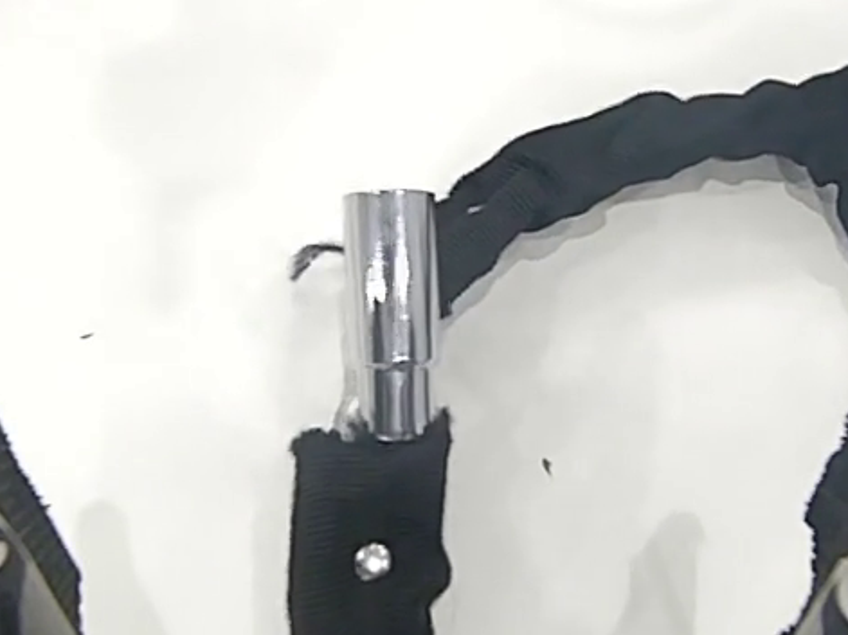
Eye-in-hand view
### open gripper how much for the chrome cylinder located at <386, 225>? [inches]
0.7 in wide.

### longest dimension the chrome cylinder located at <386, 225>
[inches]
Approximately 1.9 in.

